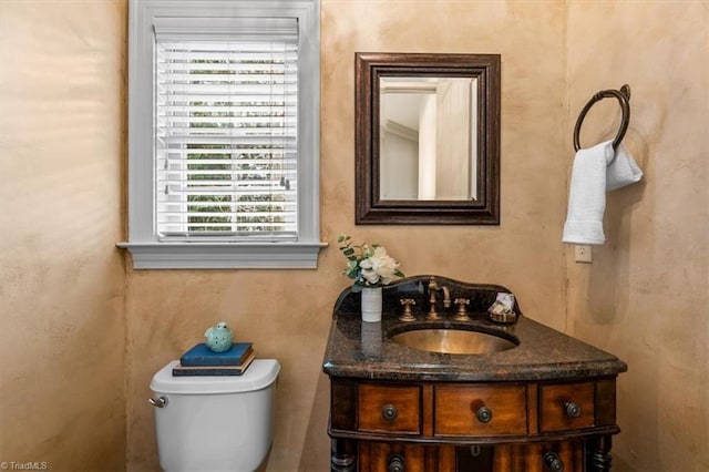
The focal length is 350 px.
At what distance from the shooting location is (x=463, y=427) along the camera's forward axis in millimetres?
856

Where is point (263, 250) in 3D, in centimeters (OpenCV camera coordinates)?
(-37, 6, 142)

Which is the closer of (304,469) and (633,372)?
(633,372)

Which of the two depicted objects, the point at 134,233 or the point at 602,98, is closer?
the point at 602,98

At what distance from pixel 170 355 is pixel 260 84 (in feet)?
3.88

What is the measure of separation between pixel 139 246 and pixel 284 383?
2.64 feet

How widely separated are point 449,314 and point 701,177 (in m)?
0.85

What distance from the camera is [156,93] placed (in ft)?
4.75

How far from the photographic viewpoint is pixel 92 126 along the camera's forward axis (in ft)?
4.18

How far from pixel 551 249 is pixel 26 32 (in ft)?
6.40

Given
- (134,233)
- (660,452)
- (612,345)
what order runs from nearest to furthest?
1. (660,452)
2. (612,345)
3. (134,233)

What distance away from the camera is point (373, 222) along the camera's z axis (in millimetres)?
1446

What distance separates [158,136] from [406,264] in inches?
45.4

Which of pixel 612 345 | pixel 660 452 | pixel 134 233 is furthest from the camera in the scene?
pixel 134 233

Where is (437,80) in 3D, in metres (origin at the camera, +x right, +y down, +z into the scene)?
(0.34, -0.64, 1.45)

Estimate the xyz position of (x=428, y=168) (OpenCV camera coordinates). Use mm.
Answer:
(301, -273, 1435)

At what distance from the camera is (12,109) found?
3.25 feet

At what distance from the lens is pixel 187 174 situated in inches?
57.8

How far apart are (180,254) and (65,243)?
1.19 feet

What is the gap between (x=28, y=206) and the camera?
3.39 ft

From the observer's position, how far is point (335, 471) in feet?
2.85

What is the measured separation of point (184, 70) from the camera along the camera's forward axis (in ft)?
4.79

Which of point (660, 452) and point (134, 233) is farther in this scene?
point (134, 233)
